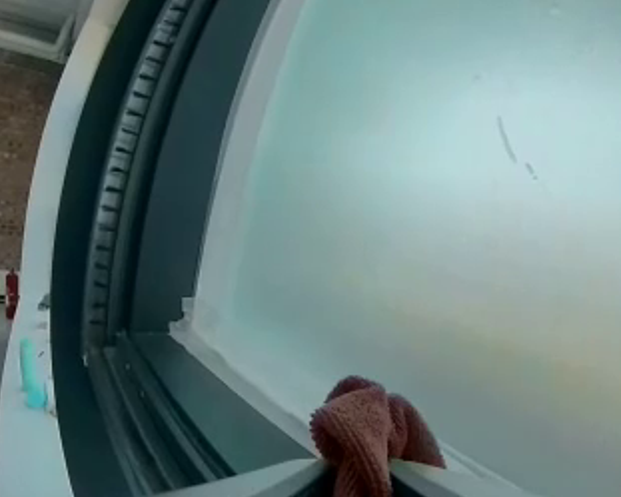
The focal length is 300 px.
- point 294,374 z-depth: 16.0 centimetres
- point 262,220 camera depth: 20.6 centimetres
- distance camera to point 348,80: 17.3 centimetres
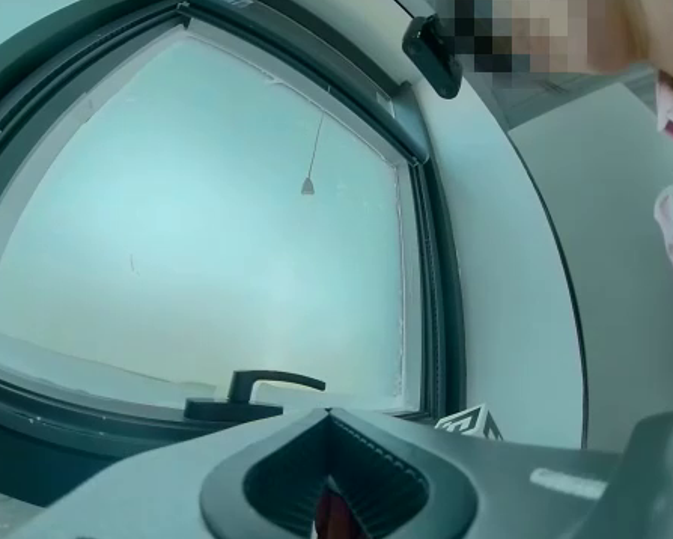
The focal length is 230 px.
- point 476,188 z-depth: 61.7 centimetres
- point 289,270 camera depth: 36.5 centimetres
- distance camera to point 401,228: 65.0 centimetres
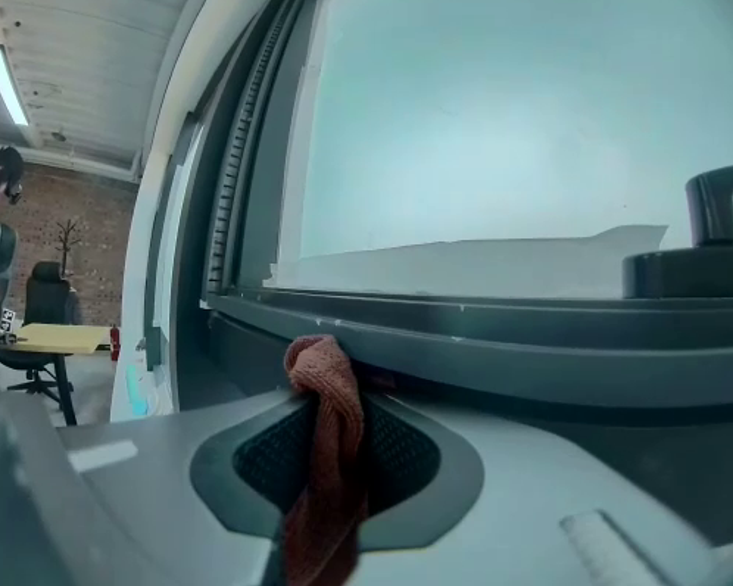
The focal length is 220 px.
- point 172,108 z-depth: 113.9 centimetres
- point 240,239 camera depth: 24.1 centimetres
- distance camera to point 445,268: 15.4 centimetres
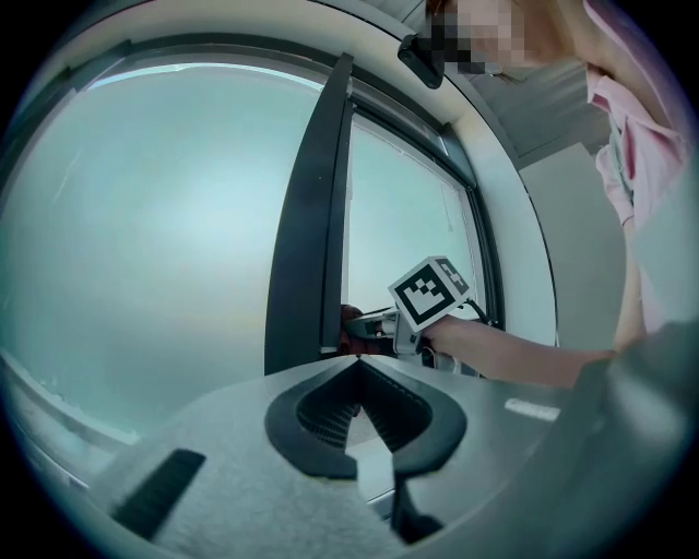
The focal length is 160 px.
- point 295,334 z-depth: 21.1 centimetres
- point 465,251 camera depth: 73.6 centimetres
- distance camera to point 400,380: 7.3 centimetres
